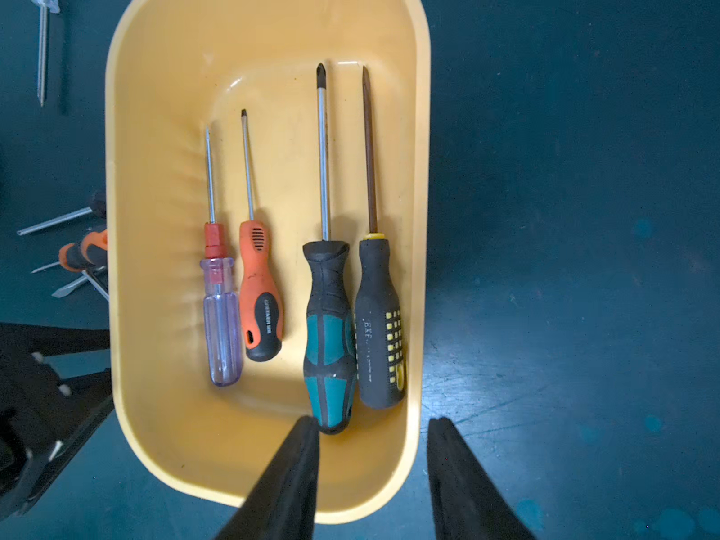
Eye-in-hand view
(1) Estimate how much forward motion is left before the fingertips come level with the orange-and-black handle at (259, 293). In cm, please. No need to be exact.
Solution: The approach-axis offset between the TCP and the orange-and-black handle at (259, 293) is 11 cm.
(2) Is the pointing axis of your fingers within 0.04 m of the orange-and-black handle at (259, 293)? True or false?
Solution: false
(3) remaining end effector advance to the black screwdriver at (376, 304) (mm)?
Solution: Measured along the approach axis, the fingertips are short of the black screwdriver at (376, 304) by 89 mm.
